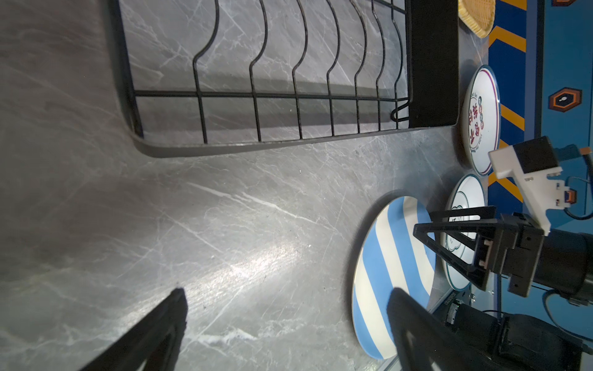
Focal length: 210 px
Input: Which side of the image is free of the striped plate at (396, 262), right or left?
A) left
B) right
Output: A
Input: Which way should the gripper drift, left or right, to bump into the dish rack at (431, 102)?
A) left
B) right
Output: B
